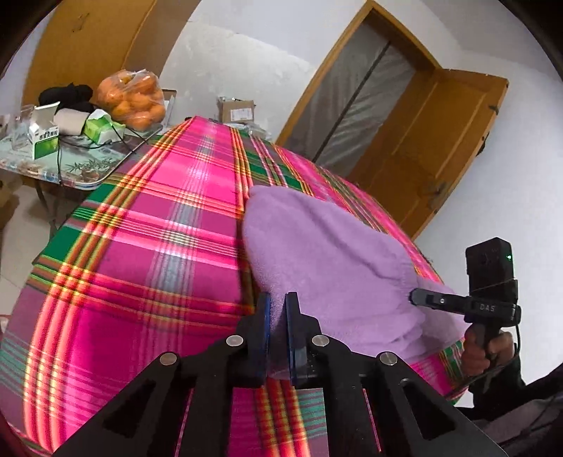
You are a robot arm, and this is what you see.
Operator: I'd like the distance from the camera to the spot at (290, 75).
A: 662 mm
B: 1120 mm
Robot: B
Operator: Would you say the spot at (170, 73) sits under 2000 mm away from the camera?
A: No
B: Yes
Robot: B
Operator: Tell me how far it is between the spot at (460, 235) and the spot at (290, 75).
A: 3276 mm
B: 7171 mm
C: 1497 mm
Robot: C
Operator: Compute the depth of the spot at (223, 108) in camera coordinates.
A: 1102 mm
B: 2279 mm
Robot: A
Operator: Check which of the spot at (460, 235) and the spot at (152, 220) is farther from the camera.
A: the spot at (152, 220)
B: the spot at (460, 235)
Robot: B
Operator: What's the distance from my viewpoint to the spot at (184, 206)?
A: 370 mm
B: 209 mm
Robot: B
